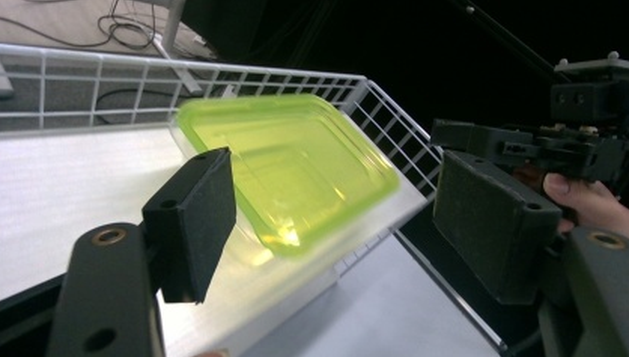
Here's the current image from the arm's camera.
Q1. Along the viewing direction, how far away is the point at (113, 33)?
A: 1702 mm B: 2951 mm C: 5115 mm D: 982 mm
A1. A

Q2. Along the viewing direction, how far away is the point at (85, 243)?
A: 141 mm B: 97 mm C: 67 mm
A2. C

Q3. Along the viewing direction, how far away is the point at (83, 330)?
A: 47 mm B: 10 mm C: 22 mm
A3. A

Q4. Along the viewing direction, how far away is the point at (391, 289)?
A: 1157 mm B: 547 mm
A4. B

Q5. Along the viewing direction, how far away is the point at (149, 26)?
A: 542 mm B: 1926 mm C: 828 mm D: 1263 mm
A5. B

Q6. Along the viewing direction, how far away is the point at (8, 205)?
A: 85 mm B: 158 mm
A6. B

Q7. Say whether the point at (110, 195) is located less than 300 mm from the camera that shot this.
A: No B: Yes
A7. B

